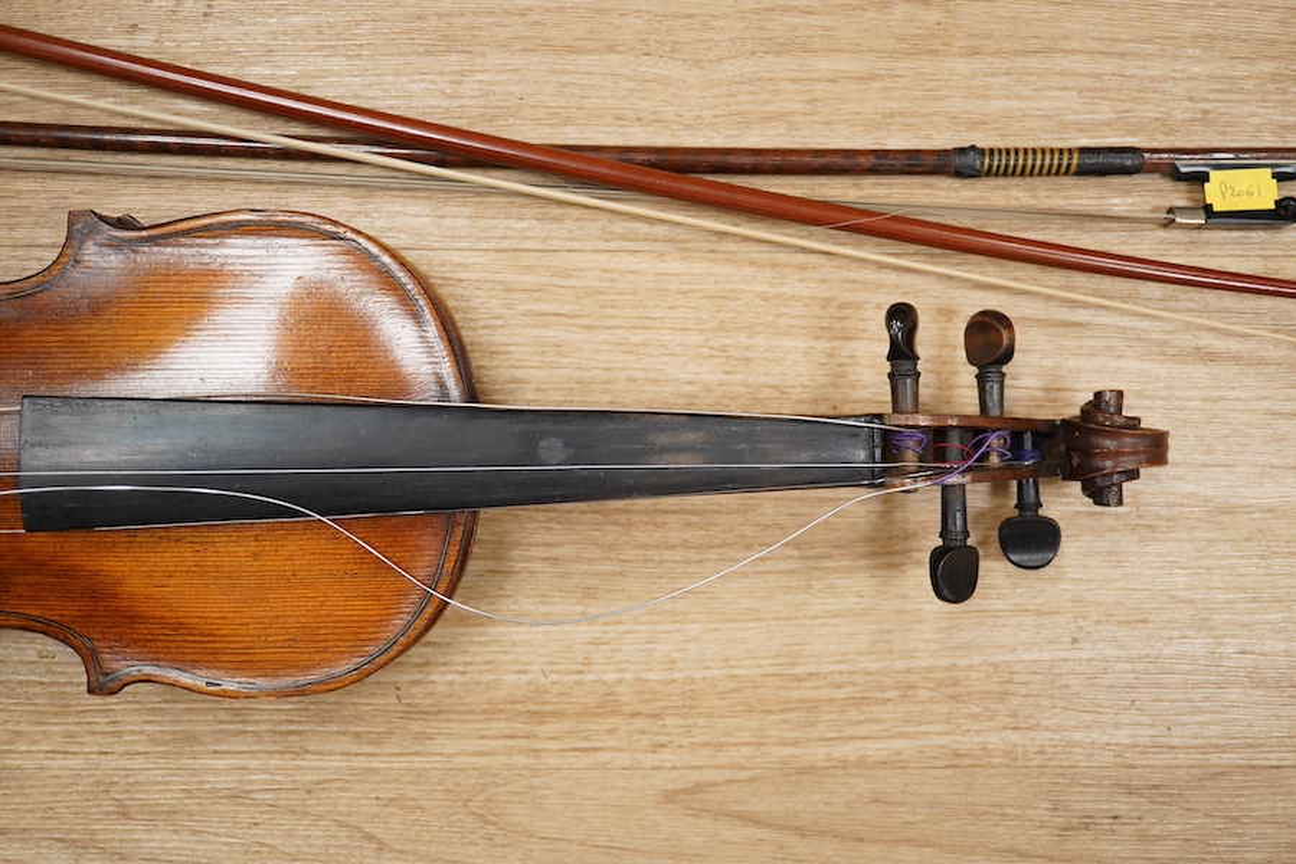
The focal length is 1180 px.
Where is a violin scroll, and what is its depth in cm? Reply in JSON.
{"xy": [1109, 448], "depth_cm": 39.5}
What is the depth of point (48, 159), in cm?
43.1
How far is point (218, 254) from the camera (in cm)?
39.7
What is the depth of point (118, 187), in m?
0.445
